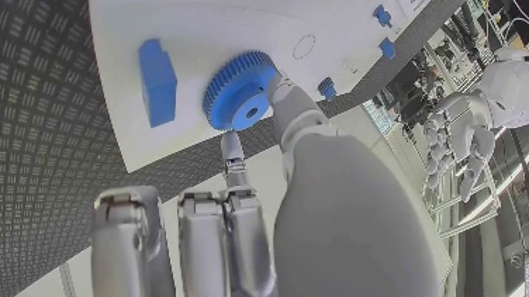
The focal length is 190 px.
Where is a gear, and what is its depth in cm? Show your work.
Location: (238, 89)
Endpoints: (210, 124), (272, 62)
Apparent span = √((272 - 210)² + (124 - 62)²) = 88 px
Real span ≈ 5.5 cm
Distance = focal length × real span / apparent span = 190 × 5.5 / 88 = 11.9 cm
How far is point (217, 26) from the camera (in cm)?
8.5
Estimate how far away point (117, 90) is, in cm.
7.0
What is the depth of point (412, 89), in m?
1.41
